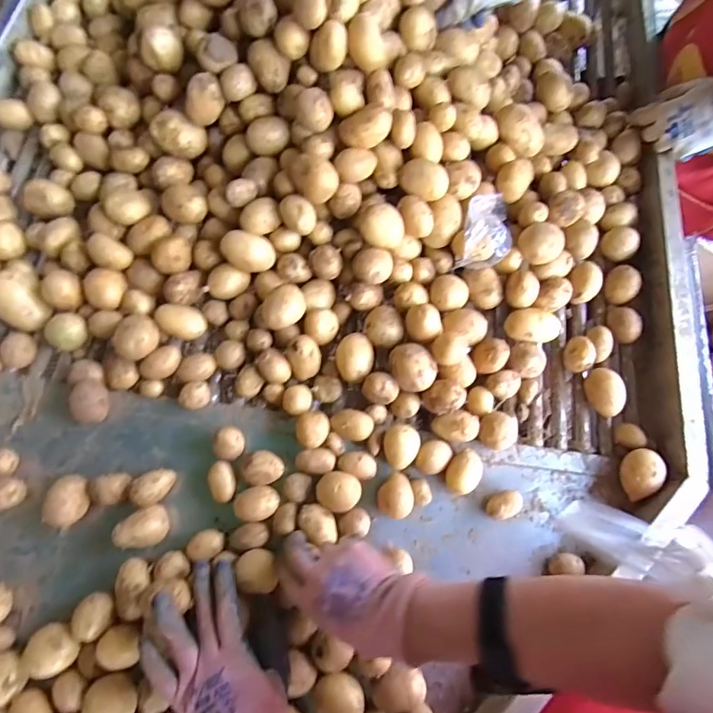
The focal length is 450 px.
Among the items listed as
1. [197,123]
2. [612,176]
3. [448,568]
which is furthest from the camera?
[612,176]

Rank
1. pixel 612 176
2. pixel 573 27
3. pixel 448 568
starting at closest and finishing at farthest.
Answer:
pixel 448 568 < pixel 612 176 < pixel 573 27

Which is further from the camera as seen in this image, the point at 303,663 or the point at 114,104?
the point at 114,104

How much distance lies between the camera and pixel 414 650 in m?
0.353

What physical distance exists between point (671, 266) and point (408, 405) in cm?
39.4

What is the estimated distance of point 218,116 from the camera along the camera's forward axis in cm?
58.3

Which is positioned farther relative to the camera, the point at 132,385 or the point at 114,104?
the point at 114,104

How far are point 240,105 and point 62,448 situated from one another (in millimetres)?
469

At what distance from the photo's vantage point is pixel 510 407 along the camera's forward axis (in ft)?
1.877

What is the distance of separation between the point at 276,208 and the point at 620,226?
473mm

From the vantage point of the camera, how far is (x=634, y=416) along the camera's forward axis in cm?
58.5

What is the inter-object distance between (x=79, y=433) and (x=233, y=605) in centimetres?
27.6

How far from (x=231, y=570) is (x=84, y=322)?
342mm

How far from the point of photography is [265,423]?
544 mm

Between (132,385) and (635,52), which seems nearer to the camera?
(132,385)

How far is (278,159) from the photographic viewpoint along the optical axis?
0.587 meters

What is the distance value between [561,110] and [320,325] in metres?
0.496

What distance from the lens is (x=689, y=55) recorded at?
0.644 metres

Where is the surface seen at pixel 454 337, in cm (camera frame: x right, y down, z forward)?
(11.3, -2.2, 52.6)

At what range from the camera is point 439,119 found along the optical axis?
57.1 cm

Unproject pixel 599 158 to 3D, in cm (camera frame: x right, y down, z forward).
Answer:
(35.0, -28.5, 65.6)

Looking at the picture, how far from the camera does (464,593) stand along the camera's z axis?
35.9 cm

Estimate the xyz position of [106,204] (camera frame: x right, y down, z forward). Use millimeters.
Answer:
(-306, -186, 557)
